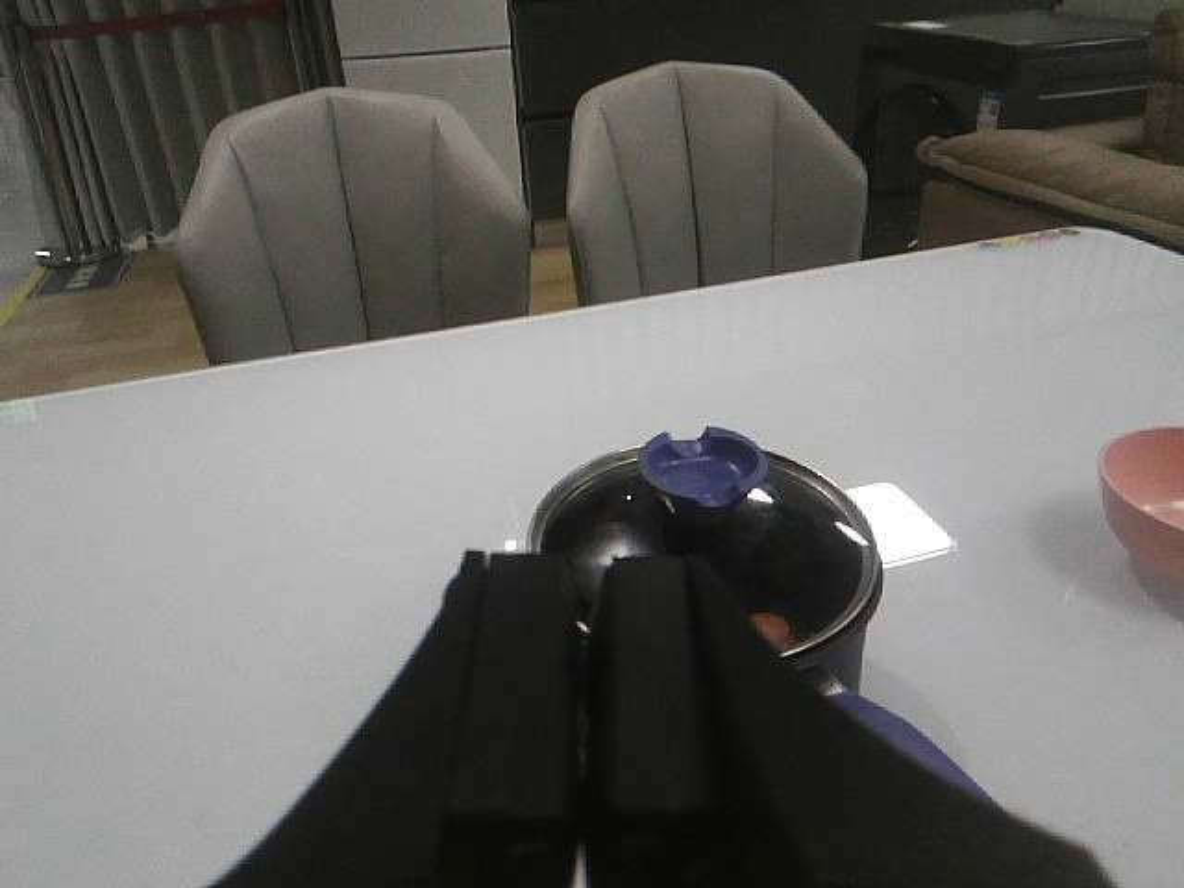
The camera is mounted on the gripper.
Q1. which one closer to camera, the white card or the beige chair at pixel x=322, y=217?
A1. The white card

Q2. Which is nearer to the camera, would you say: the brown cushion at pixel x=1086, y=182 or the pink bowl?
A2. The pink bowl

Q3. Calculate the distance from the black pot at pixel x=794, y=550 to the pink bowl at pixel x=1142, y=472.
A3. Around 11.3 inches

